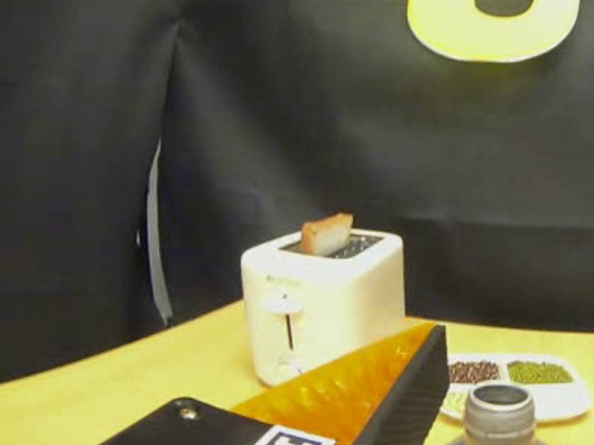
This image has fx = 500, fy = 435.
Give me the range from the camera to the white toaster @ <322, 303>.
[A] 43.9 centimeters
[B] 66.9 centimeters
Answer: [A] 43.9 centimeters
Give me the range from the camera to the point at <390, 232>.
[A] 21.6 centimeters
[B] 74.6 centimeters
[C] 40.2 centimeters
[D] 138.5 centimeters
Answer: [B] 74.6 centimeters
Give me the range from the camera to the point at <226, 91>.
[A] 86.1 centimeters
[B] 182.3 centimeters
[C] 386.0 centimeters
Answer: [A] 86.1 centimeters
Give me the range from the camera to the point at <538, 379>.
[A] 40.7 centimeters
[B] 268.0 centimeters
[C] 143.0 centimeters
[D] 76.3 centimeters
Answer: [A] 40.7 centimeters
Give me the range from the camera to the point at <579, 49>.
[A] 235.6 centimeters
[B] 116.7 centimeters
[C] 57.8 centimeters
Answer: [C] 57.8 centimeters
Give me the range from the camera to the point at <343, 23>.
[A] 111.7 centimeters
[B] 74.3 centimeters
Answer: [B] 74.3 centimeters
